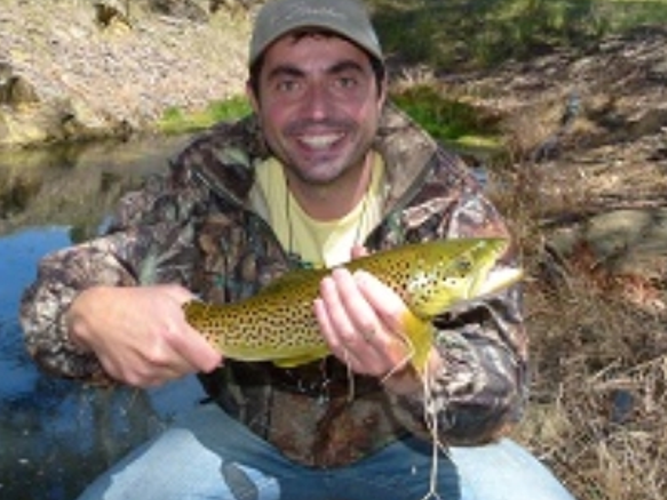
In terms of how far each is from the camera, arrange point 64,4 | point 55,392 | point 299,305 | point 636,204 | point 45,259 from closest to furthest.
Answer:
point 299,305 → point 45,259 → point 55,392 → point 636,204 → point 64,4

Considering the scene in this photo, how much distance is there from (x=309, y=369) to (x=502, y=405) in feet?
2.18

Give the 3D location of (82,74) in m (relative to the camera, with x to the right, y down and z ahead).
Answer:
(-4.04, -2.83, 16.05)

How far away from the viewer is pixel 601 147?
1177 cm

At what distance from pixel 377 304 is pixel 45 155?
36.5ft

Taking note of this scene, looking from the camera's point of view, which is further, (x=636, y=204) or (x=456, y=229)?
(x=636, y=204)

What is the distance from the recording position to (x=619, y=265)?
6.55 metres

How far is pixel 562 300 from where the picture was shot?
6123 millimetres

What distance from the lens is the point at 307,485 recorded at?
11.0ft

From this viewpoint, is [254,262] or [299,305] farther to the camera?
[254,262]

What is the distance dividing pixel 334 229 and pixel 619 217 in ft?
14.2

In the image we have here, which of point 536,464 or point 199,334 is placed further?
point 536,464

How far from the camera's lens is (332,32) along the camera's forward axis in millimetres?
3257

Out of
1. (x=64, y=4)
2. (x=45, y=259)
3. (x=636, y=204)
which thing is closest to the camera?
(x=45, y=259)

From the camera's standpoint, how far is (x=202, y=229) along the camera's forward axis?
3.42 metres

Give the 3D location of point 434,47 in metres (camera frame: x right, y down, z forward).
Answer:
(2.32, -4.66, 23.21)

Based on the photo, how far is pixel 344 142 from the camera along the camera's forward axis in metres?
3.22

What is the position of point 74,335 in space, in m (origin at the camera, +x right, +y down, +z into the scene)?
(-0.79, 0.26, 3.06)

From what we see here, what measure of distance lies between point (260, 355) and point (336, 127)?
0.85 m

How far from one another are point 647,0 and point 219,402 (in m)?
24.6

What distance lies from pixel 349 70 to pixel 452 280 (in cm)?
103

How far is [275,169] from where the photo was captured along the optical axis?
138 inches

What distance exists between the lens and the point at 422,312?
103 inches
